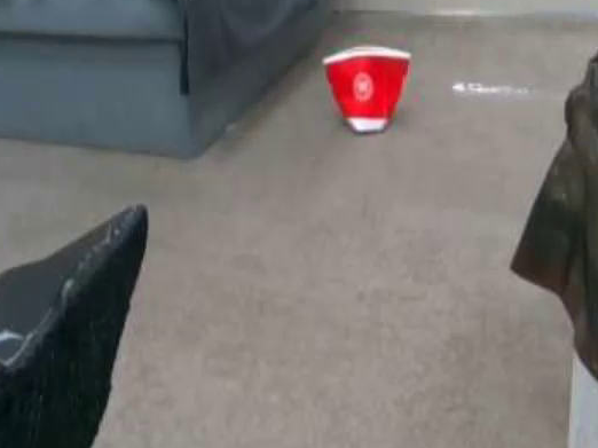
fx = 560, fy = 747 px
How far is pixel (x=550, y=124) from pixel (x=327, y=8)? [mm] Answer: 659 mm
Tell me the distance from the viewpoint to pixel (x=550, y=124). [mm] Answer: 946 mm
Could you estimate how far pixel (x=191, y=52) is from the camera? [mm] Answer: 859 mm
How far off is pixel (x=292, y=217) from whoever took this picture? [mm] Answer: 778 mm
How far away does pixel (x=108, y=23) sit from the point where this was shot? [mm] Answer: 883 mm
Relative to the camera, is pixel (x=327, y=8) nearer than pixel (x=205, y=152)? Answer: nope
